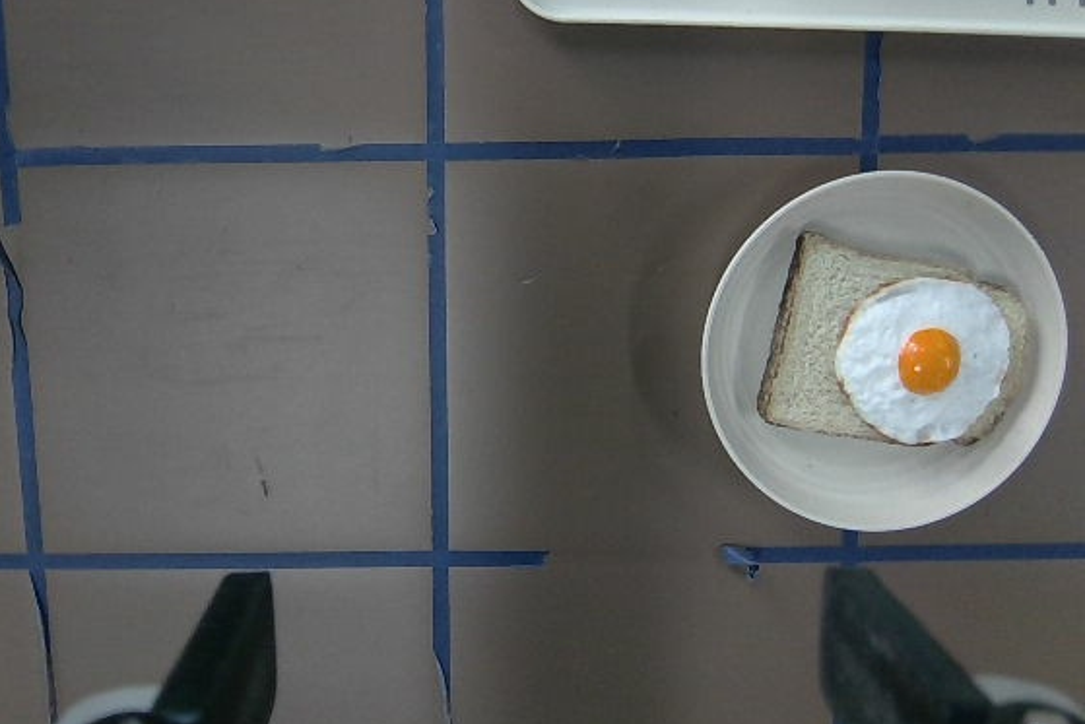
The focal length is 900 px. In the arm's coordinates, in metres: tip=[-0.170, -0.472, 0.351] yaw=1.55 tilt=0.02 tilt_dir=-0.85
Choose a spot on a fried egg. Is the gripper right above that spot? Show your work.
Fried egg: at (922, 350)
Going straight down, the gripper lands at: (500, 297)
Gap right in the picture: about 0.227 m
Gap up in the picture: about -0.025 m
Picture right, in the arm's axes = (cos(yaw), sin(yaw)) = (cos(1.55), sin(1.55)) = (0.021, 1.000)
Picture up, in the arm's axes = (-sin(yaw), cos(yaw)) = (-1.000, 0.021)
Move = gap right * picture right + gap up * picture up = 0.227 * (0.021, 1.000) + (-0.025) * (-1.000, 0.021) = (0.030, 0.226) m
Goal = tip + move = (-0.170, -0.472) + (0.030, 0.226) = (-0.140, -0.246) m
Length of the move = sqrt(0.030^2 + 0.226^2) = 0.228 m
Lined up (within 0.02 m)? 0.228 >= 0.02, so no
